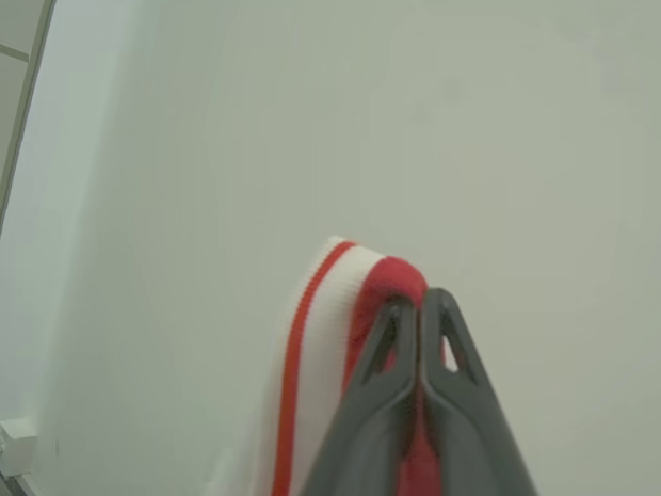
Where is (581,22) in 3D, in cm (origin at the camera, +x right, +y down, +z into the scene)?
(24.1, -22.0, 47.1)

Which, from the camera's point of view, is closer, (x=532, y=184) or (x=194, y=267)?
(x=532, y=184)

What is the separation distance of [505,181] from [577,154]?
7.4cm

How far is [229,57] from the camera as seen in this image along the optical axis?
80.0 cm

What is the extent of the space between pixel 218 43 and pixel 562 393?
0.688m

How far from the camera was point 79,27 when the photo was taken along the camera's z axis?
3.592ft

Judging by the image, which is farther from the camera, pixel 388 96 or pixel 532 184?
pixel 388 96

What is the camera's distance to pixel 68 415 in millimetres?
927

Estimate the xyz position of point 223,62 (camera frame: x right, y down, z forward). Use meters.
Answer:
(-0.154, -0.272, 0.808)

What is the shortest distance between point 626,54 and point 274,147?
44.4 centimetres

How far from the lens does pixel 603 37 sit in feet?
1.493

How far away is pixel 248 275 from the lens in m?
0.714

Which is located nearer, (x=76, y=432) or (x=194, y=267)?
(x=194, y=267)

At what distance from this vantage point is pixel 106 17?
41.74 inches

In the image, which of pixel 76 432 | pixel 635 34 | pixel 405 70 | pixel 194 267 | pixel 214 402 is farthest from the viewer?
pixel 76 432

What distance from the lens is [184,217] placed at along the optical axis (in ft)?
2.671

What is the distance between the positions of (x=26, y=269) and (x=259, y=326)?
24.49 inches

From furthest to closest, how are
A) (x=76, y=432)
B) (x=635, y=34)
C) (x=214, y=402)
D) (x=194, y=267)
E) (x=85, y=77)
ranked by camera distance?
(x=85, y=77), (x=76, y=432), (x=194, y=267), (x=214, y=402), (x=635, y=34)

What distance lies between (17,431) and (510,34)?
1.044 metres

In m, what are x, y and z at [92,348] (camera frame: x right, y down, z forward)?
(-0.375, 0.161, 0.917)

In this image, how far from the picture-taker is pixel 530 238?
0.477m

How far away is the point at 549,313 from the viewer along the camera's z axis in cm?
45.5

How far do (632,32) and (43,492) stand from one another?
1.079m
